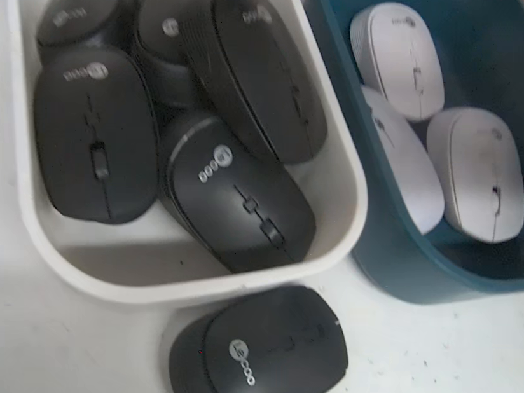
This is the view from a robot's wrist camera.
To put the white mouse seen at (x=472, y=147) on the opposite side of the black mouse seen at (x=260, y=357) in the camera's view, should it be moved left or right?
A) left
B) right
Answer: A
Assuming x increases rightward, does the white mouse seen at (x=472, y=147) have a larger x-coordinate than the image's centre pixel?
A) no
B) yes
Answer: B
